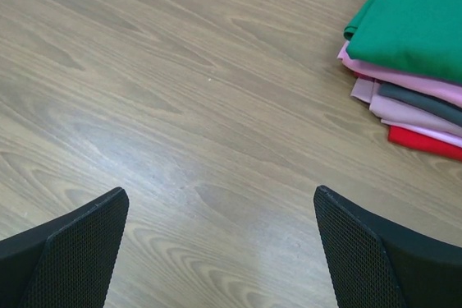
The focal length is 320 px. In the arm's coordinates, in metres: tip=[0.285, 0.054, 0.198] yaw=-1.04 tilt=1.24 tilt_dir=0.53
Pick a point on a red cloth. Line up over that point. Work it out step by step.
Red cloth: pixel (405, 137)
Where the gripper would land: (224, 238)
Gap right in the picture ≈ 0.196 m
Gap up in the picture ≈ 0.103 m
Picture right, in the arm's axes = (cos(yaw), sin(yaw)) = (cos(-1.04), sin(-1.04)) = (0.506, -0.862)
Picture up, in the arm's axes = (-sin(yaw), cos(yaw)) = (0.862, 0.506)
Move = gap right * picture right + gap up * picture up = 0.196 * (0.506, -0.862) + 0.103 * (0.862, 0.506) = (0.188, -0.117) m
New position = tip + move = (0.285, 0.054) + (0.188, -0.117) = (0.473, -0.063) m
Length of the move = sqrt(0.188^2 + (-0.117)^2) = 0.221 m
Already lined up (within 0.02 m)? 0.221 >= 0.02, so no
